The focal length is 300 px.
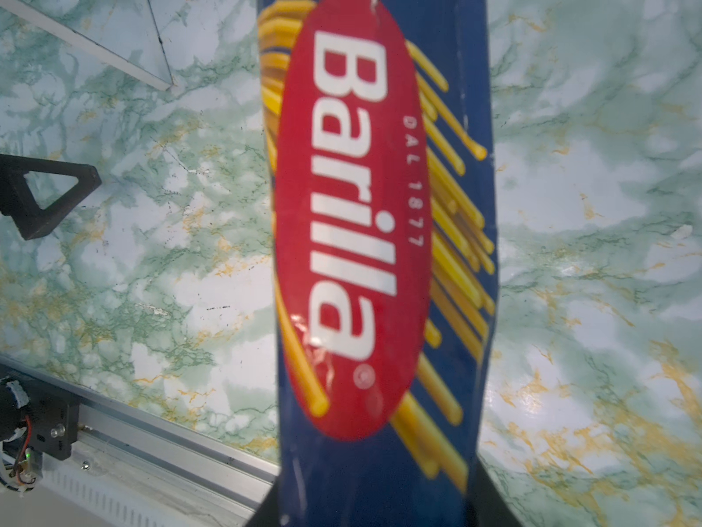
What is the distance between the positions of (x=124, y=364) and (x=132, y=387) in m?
0.025

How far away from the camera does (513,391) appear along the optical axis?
0.198 meters

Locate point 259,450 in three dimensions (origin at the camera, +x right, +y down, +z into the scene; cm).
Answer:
(-8.2, 16.0, 28.2)

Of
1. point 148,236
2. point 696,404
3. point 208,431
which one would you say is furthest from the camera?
point 148,236

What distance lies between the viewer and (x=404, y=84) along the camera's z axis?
2.44 inches

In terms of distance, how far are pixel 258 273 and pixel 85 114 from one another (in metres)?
0.280

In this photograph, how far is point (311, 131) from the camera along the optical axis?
62 mm

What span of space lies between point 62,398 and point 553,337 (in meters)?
0.502

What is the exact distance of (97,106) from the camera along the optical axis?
0.347 meters

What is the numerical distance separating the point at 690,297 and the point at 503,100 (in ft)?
0.538

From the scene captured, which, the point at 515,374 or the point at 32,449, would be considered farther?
the point at 32,449

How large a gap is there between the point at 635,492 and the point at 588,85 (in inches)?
9.72

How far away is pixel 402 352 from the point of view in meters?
0.060

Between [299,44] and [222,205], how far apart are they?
247 mm

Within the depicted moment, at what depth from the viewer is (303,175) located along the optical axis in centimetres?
6.2

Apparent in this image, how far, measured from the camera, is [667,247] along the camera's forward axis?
16.2 cm

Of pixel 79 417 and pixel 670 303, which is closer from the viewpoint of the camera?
pixel 670 303

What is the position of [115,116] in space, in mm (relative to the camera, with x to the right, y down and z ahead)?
(-250, -148, 337)

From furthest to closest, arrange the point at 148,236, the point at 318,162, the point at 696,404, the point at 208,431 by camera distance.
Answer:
1. the point at 148,236
2. the point at 208,431
3. the point at 696,404
4. the point at 318,162

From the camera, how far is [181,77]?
30.1 cm

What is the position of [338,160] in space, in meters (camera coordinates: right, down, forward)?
(-0.002, -0.020, 0.060)

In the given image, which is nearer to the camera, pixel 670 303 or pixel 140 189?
pixel 670 303

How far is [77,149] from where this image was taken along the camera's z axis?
361 mm
